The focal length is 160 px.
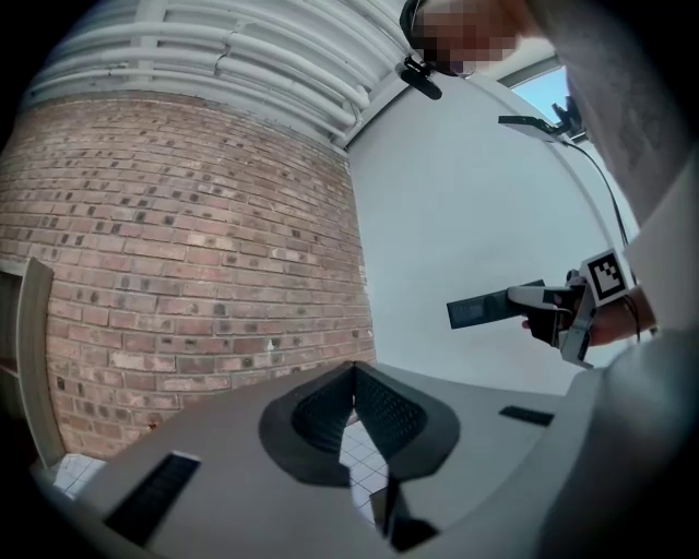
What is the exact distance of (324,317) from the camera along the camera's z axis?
0.710m

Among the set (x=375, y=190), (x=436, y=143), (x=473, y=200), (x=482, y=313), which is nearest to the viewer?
(x=482, y=313)

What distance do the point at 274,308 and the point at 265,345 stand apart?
138 mm

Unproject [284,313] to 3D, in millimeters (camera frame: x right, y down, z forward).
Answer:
(-253, 127, 598)

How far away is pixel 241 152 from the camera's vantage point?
2.072ft

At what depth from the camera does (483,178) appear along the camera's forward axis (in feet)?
1.688

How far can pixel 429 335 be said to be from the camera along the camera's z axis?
648 millimetres

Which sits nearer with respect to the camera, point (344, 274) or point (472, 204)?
point (472, 204)

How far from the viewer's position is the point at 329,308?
2.417 feet

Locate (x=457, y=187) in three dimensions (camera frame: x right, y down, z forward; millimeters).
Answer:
(472, -417, 605)

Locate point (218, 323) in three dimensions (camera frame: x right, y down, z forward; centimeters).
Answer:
(-42.6, 14.0, 44.2)

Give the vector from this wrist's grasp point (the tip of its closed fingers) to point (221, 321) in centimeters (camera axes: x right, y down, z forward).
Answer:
(-43.0, 8.0, 33.9)

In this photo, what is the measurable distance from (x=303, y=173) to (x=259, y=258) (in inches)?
24.72

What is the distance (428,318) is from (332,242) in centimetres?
59.8

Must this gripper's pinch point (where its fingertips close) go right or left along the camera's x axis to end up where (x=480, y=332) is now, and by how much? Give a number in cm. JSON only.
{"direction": "right", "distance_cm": 46.4}

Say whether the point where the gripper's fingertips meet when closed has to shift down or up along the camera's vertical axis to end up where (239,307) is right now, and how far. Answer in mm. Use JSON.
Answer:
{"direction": "down", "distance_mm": 38}

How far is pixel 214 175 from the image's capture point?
52.6 centimetres

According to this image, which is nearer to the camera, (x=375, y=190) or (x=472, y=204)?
(x=472, y=204)

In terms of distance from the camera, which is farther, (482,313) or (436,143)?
(436,143)

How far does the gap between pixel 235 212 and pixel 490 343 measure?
1095mm

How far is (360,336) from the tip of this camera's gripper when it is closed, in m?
0.739

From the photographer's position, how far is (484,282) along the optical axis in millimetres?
511

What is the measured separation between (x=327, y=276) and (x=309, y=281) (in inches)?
3.83

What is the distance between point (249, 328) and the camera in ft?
1.648

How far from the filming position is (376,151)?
1.014 m

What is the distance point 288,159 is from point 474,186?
0.989 meters

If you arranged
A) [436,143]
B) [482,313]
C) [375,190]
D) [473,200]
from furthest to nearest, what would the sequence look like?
1. [375,190]
2. [436,143]
3. [473,200]
4. [482,313]
